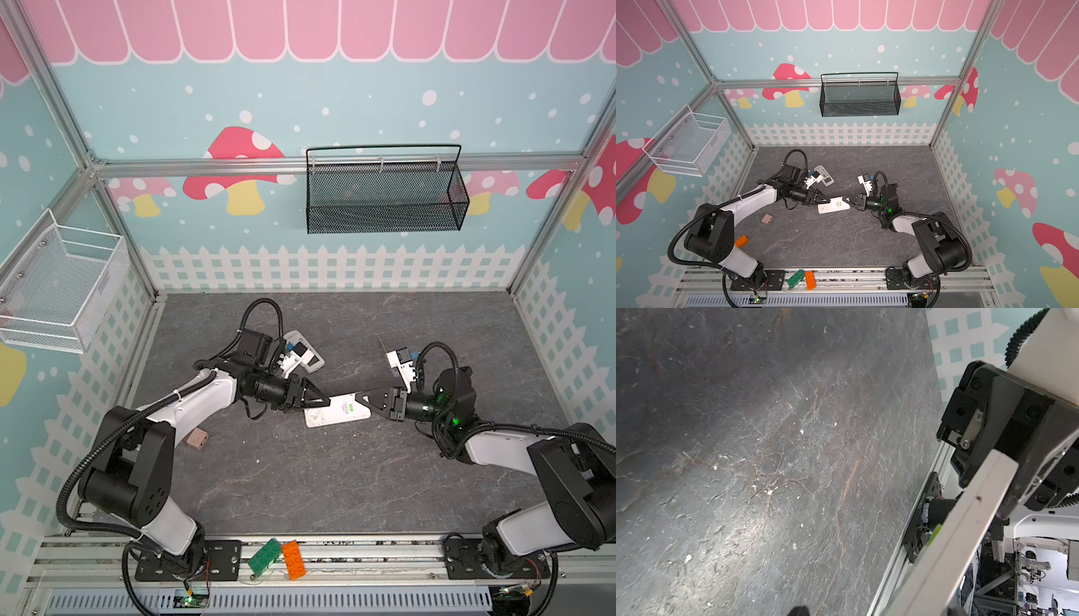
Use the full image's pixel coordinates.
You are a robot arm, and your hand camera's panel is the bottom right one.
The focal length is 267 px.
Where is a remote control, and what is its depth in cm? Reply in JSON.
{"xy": [943, 555], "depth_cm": 9.7}
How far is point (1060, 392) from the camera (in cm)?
16.7
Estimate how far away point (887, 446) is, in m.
0.410
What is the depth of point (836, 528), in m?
0.299
